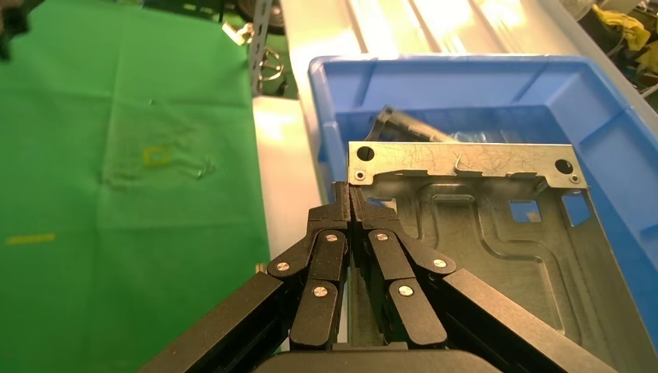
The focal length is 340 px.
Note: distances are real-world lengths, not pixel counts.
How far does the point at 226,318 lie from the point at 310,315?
2.0 centimetres

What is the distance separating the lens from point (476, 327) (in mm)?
85

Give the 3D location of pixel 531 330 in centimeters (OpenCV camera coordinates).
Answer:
(4.4, 3.1, 7.5)

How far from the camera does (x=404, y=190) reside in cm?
17.3

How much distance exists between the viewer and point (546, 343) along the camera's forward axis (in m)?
0.071

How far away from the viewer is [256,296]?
8.7cm

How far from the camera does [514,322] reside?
0.077 meters

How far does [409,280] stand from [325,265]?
25 mm

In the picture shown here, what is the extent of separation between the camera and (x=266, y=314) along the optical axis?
0.287 ft

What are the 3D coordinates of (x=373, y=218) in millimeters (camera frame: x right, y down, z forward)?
(16, 11, 131)

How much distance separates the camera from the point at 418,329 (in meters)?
0.075

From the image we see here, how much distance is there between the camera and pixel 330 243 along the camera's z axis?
0.368 feet

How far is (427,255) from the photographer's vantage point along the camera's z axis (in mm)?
105

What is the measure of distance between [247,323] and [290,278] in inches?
0.74

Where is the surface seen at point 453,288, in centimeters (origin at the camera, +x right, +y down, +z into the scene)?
(3.3, 2.6, 9.0)
